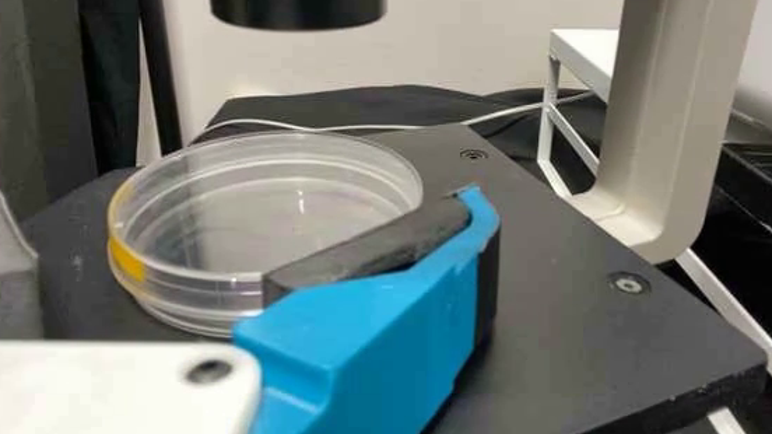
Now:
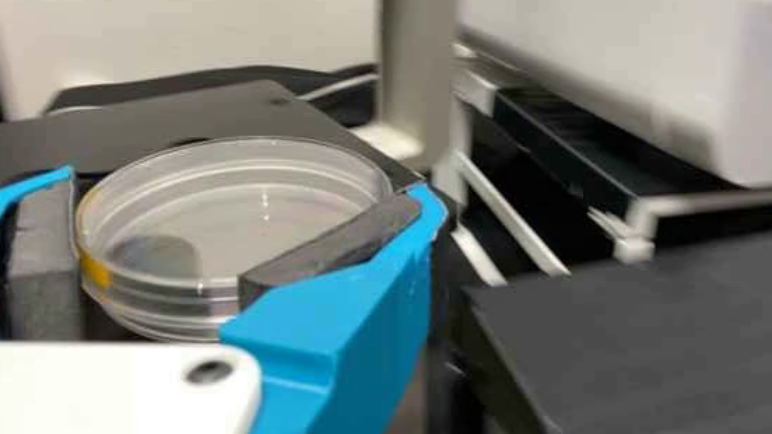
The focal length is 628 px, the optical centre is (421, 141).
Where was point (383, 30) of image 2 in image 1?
[625, 79]
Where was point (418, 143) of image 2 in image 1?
[661, 229]
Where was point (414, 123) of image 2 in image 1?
[658, 203]
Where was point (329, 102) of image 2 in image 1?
[490, 128]
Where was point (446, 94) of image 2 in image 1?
[706, 169]
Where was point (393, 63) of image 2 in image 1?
[634, 123]
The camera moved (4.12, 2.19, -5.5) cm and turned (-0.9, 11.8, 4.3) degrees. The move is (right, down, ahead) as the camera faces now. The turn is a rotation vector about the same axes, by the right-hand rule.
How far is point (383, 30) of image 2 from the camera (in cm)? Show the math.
In image 1: (625, 79)
Lens distortion: small
Corrected for the turn = (625, 79) rotated by (0.9, -11.8, -4.3) degrees = (484, 62)
Parallax in x = 484 - 383 = 101 px
Pixels from centre = 484 - 421 = 63 px
Depth = (focal length · move right - pixels from centre · move ahead) / parallax = (628 · 4.12 - 63 · (-5.5)) / 101 = (2587.36 - (-346.5)) / 101 = 2933.86 / 101 = 29.0 cm
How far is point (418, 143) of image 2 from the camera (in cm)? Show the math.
In image 1: (661, 229)
Lens distortion: small
Corrected for the turn = (661, 229) rotated by (0.9, -11.8, -4.3) degrees = (527, 202)
Parallax in x = 527 - 418 = 109 px
Pixels from centre = 527 - 421 = 106 px
Depth = (focal length · move right - pixels from centre · move ahead) / parallax = (628 · 4.12 - 106 · (-5.5)) / 109 = (2587.36 - (-583)) / 109 = 3170.36 / 109 = 29.1 cm
